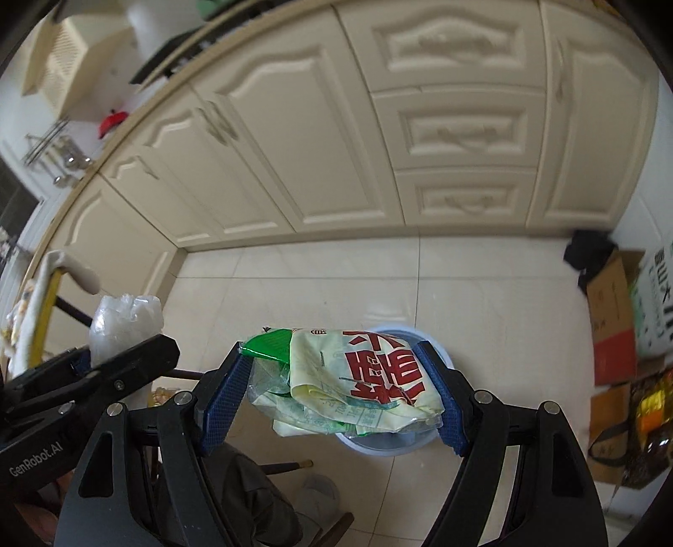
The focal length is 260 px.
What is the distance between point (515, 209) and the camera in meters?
0.61

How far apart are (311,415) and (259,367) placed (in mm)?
31

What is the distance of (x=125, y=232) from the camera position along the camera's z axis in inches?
37.92

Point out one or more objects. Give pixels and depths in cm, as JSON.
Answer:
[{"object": "plastic bag", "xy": [124, 324], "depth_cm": 11.0}, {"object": "snack wrapper", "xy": [348, 378], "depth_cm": 8.4}, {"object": "floor", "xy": [294, 286], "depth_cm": 95.5}]

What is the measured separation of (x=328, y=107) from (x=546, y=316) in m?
0.82

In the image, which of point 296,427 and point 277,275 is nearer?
point 296,427

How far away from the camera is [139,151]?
67.0 cm

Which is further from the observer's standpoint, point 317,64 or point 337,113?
point 337,113

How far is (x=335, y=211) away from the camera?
828mm

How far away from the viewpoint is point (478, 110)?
16.01 inches

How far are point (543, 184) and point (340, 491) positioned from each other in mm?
999

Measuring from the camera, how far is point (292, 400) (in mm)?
86

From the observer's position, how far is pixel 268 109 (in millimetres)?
525

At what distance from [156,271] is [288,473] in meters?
1.15

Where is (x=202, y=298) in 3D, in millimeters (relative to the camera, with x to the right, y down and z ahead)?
(-595, 107, 1112)

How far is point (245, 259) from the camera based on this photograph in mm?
1132

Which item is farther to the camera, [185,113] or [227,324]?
[227,324]

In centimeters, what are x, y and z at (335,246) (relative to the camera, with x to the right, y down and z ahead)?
(2.2, -11.1, 98.2)
